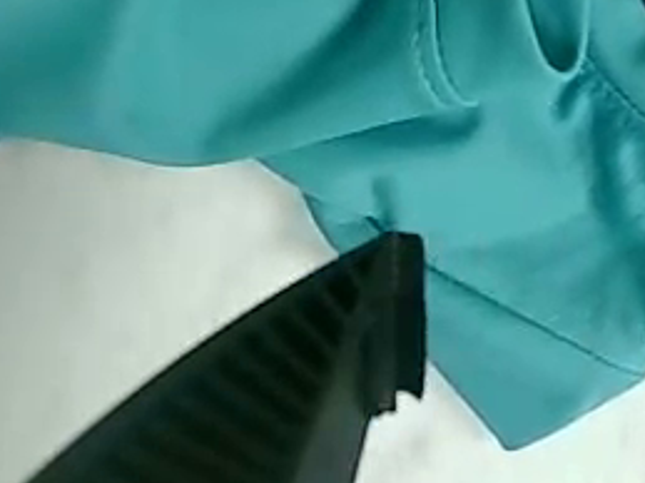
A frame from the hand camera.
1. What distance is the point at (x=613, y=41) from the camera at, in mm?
229 mm
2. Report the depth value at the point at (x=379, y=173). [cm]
22.9 cm
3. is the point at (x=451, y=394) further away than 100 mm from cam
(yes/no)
yes
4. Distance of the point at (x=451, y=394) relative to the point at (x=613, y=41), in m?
0.089 m
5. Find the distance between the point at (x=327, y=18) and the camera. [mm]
217 mm
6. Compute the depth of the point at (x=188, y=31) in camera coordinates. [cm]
21.4 cm
